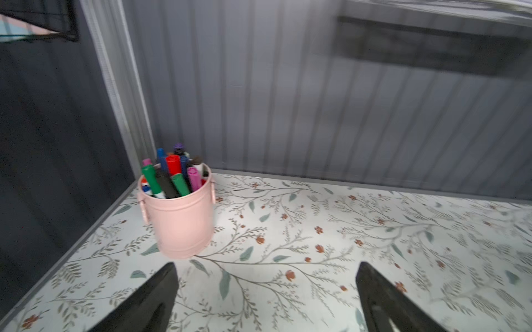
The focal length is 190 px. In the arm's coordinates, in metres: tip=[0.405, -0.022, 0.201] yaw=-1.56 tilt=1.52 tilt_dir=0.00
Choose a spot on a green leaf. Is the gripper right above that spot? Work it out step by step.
Green leaf: pixel (226, 277)
Where the gripper would land: below the image
Error right in the image: about -0.040 m
Error up in the image: about 0.104 m
Image right, in the arm's axes = (cos(yaw), sin(yaw)) = (cos(-1.56), sin(-1.56)) = (0.011, -1.000)
Image up, in the arm's axes = (-sin(yaw), cos(yaw)) = (1.000, 0.011)
Move = error right * image right + error up * image up = -0.040 * (0.011, -1.000) + 0.104 * (1.000, 0.011) = (0.104, 0.041) m
Goal = tip + move = (0.405, -0.022) + (0.104, 0.041) = (0.509, 0.019) m
Length of the move = sqrt(0.104^2 + 0.041^2) = 0.112 m
Lined up (within 0.02 m)? 0.112 >= 0.02, so no
